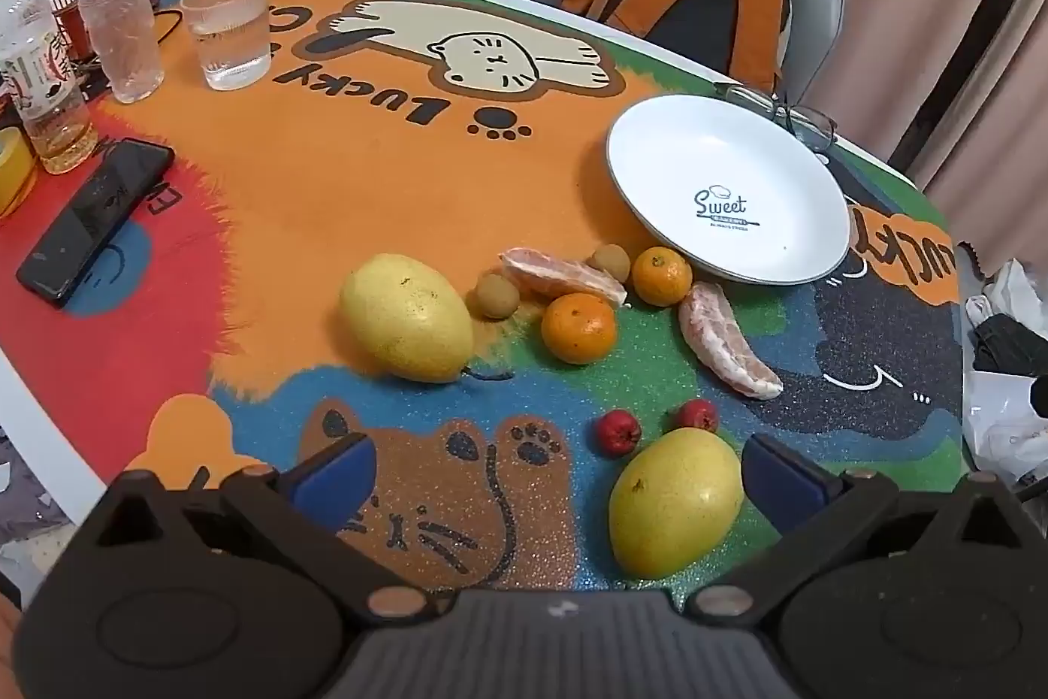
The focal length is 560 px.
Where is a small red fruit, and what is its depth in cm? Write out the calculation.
Pixel: (618, 433)
Edge pixels: (597, 443), (638, 423)
Apparent size = √((638 − 597)² + (443 − 423)²) = 46 px
True size ≈ 2.5 cm
Distance = focal length × true size ÷ apparent size = 560 × 2.5 ÷ 46 = 30.4 cm
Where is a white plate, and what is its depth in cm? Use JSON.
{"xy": [710, 175], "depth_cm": 45.1}
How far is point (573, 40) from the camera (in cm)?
56.6
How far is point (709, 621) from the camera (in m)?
0.057
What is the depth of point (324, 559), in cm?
6.7
